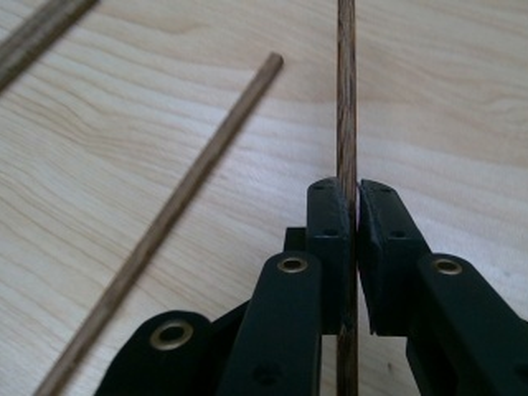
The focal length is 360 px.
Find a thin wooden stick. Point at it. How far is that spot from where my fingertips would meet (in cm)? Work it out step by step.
Where the fingertips would meet: pixel (347, 218), depth ≈ 11.2 cm
Thin wooden stick: pixel (20, 50), depth ≈ 16.2 cm
Forward = object depth - fingertip depth = 16.2 - 11.2 = 5.0 cm
Right of the fingertips ≈ -14.5 cm
Down from the fingertips ≈ -7.4 cm
Total distance = √(forward² + right² + down²) = √(5.0² + (-14.5)² + (-7.4)²) = 17.0 cm
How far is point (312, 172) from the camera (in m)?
0.151
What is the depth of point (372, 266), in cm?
8.2
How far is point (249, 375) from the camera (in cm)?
4.8
